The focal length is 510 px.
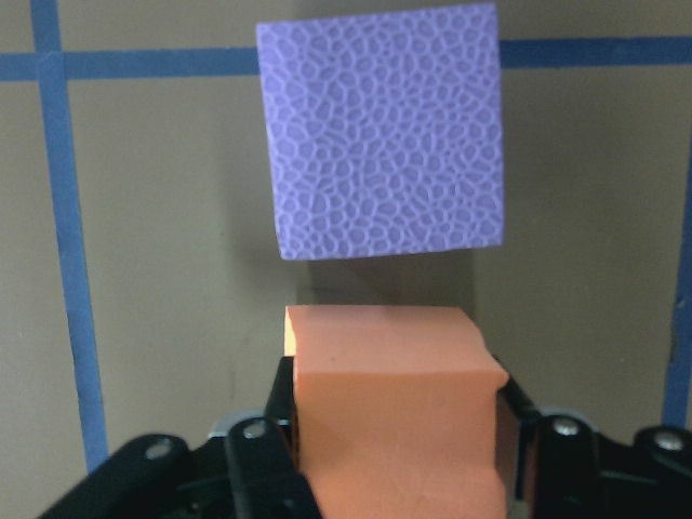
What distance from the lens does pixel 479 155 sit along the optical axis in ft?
0.41

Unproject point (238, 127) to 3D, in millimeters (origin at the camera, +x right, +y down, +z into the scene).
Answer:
(-43, -48, 185)

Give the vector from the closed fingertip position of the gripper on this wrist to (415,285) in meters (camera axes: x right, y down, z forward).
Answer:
(0.012, -0.028, 0.038)

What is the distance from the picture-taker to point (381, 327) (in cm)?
16.1

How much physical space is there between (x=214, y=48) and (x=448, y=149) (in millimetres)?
103

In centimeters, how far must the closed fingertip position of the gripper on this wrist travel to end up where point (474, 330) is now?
3.1

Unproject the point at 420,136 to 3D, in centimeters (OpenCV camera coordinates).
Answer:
(1.6, -3.0, 12.5)

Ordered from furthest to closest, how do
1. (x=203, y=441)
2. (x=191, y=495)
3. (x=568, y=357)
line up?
1. (x=568, y=357)
2. (x=203, y=441)
3. (x=191, y=495)

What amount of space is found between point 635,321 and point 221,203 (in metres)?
0.17

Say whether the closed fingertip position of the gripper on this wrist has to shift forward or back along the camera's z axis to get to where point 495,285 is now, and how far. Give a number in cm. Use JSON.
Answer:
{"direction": "forward", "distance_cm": 3.8}

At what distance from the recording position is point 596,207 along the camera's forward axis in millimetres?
191

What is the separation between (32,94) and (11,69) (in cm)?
1.1

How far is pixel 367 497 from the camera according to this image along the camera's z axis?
0.438 ft

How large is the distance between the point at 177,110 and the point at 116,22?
0.04 metres

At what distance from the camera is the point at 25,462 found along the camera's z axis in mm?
211

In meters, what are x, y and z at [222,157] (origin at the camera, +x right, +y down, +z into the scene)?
(-0.049, -0.037, 0.187)

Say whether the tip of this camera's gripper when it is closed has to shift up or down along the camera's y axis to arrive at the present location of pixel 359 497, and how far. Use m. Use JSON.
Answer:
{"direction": "down", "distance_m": 0.025}

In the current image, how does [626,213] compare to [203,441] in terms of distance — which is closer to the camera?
[203,441]

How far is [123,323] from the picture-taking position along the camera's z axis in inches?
7.85

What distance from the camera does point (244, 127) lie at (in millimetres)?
185

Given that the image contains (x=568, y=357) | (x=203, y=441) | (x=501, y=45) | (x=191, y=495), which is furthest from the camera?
(x=568, y=357)

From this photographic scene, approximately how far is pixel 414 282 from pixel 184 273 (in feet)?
0.29

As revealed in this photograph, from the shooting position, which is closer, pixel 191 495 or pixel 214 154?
pixel 191 495

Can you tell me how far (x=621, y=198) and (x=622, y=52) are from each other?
0.172ft

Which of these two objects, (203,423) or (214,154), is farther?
(203,423)

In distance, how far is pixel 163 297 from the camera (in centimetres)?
19.8

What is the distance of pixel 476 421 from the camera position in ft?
0.45
